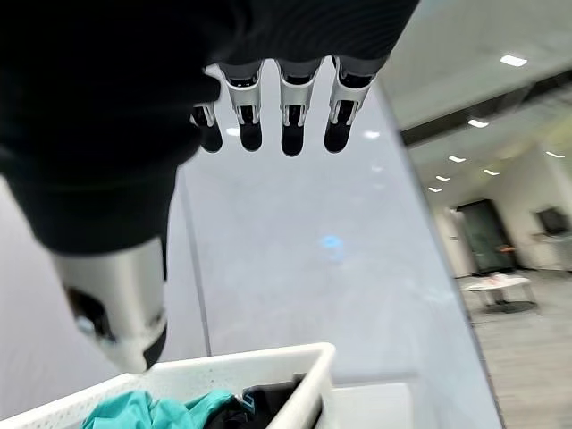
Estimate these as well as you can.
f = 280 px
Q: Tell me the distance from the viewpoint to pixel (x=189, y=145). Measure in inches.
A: 2.6
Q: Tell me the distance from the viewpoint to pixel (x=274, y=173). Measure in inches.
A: 32.7
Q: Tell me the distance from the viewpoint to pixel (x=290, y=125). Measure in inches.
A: 7.4
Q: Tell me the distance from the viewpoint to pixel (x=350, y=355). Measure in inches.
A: 25.2
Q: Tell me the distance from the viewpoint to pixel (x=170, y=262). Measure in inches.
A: 34.3
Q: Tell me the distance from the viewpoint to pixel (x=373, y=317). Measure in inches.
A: 25.3
